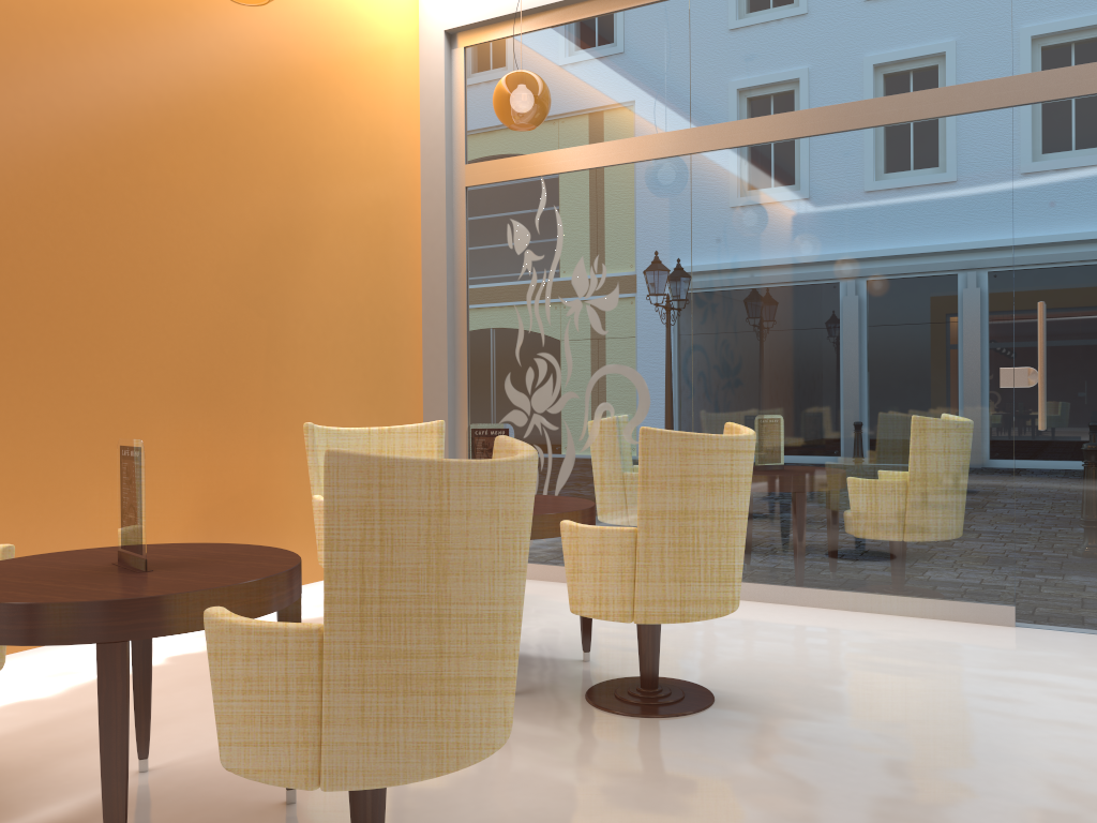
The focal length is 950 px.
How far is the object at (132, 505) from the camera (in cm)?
248.7
